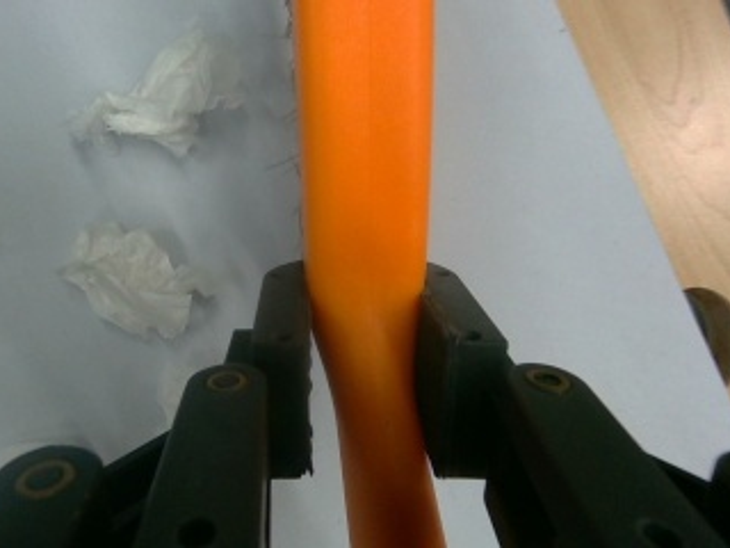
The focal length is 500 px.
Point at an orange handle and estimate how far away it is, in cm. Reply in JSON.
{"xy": [363, 39], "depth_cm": 8.0}
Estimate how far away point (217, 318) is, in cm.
15.4
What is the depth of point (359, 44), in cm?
8.0
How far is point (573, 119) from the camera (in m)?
0.177
